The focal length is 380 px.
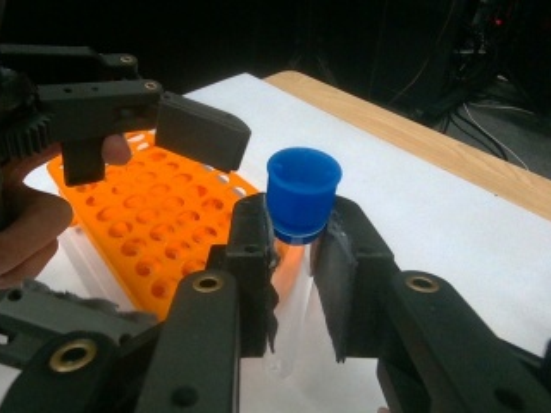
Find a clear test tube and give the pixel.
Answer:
[293,284]

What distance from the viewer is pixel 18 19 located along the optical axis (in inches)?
31.28

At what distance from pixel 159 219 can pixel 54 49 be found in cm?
14.8

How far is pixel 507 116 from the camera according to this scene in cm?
174.4

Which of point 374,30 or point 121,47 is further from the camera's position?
point 374,30

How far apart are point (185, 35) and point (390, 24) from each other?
732 millimetres

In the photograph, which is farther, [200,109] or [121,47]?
[121,47]

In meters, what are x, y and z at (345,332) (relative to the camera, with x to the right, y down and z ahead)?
(0.014, 0.026, 0.078)

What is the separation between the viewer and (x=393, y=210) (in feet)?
1.18

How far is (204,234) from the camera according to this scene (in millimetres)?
272

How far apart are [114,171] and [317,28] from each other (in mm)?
1384

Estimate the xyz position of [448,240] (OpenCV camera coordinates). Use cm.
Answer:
(14.9, 2.9, 33.0)

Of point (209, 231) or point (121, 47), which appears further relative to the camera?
point (121, 47)

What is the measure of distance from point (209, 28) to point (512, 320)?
4.180 feet

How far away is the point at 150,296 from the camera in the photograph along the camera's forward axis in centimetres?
22.8

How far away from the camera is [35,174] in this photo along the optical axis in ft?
1.29

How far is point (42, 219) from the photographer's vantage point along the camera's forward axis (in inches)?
6.10

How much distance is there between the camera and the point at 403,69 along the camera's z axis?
143.9cm
